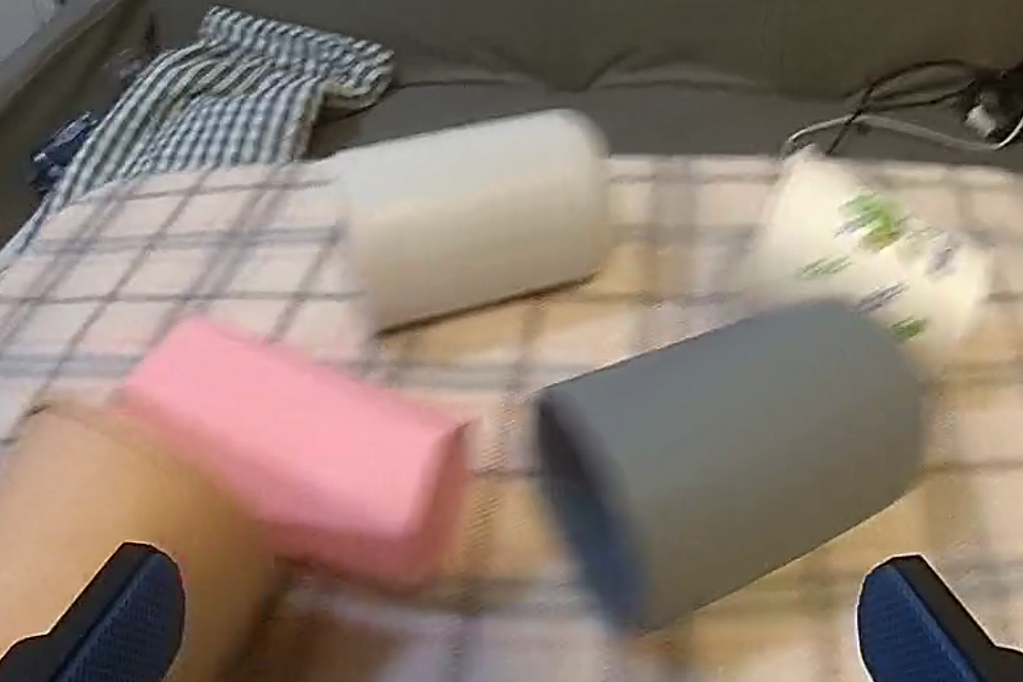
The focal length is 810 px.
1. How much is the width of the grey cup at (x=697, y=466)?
Approximately 64 millimeters.
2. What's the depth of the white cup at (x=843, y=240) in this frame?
It's about 260 millimeters away.
